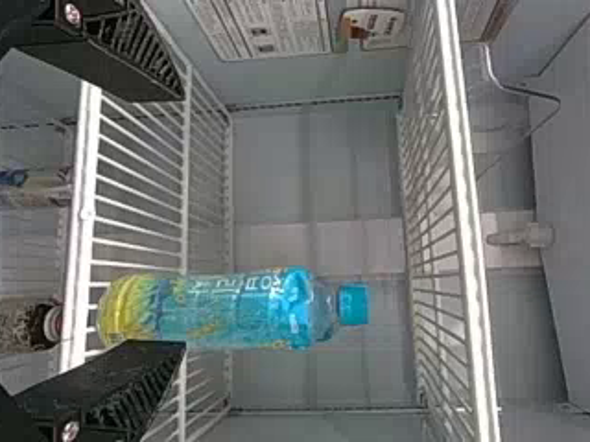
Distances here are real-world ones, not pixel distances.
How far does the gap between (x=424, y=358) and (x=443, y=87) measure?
380 mm

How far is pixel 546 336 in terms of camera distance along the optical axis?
0.552m

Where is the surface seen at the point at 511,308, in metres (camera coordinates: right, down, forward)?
(0.323, 0.131, 0.567)

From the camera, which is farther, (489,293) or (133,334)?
(489,293)

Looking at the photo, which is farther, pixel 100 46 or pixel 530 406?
pixel 530 406

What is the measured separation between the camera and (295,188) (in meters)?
0.655

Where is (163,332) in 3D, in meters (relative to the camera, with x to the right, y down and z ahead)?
(-0.098, 0.084, 0.310)

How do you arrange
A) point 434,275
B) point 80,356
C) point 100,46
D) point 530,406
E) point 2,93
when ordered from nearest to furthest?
point 100,46
point 80,356
point 434,275
point 530,406
point 2,93

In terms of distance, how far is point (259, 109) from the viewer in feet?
2.157

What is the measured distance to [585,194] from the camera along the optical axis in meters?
0.444

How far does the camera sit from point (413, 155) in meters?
0.495

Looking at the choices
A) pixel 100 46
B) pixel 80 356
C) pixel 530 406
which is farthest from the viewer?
pixel 530 406

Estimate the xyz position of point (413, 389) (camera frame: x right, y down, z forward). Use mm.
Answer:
(174, 247, 571)

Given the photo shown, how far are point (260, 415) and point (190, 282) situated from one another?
0.339m

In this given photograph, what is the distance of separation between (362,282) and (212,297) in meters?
0.345

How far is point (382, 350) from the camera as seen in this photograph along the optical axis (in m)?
0.590

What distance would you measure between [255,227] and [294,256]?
7.8 cm

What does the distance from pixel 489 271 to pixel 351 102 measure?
0.340 meters

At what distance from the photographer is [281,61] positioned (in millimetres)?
522

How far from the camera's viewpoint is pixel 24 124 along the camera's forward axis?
0.702 metres

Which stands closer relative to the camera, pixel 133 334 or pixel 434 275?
pixel 133 334

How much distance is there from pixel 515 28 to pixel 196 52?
1.264 feet

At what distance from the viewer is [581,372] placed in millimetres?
476
